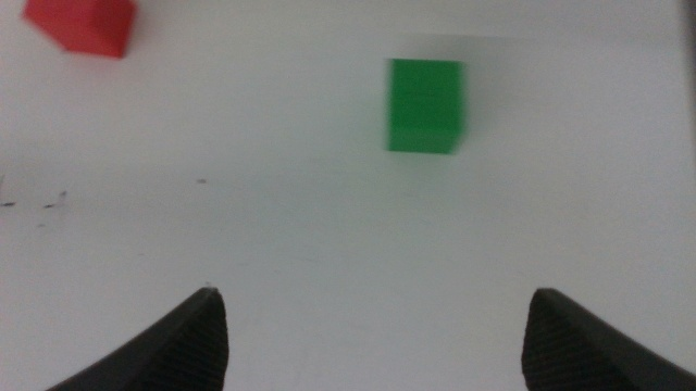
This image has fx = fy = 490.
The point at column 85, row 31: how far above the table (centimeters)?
4 centimeters
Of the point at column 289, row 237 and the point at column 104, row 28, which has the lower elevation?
the point at column 289, row 237
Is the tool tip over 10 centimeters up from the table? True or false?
true
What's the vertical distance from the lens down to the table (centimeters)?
35 centimeters
